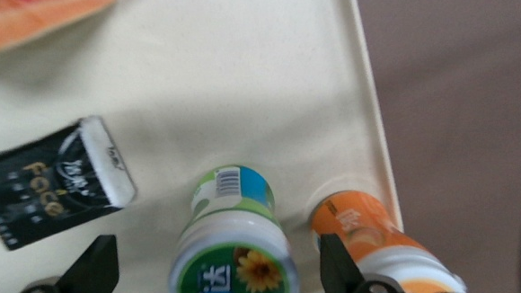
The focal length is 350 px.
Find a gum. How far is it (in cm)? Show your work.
Position in the image: (233, 263)
Edges: (178, 249), (289, 249)
Span in pixels = 289 - 178 = 111 px
Physical span ≈ 4.6 cm
Depth = focal length * physical span / span in pixels = 350 * 4.6 / 111 = 14.5 cm
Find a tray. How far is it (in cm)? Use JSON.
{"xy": [258, 56], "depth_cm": 20.1}
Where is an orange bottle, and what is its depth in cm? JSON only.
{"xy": [375, 240], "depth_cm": 17.2}
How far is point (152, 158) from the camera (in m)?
0.212
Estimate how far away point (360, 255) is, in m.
0.165
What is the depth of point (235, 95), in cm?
20.6
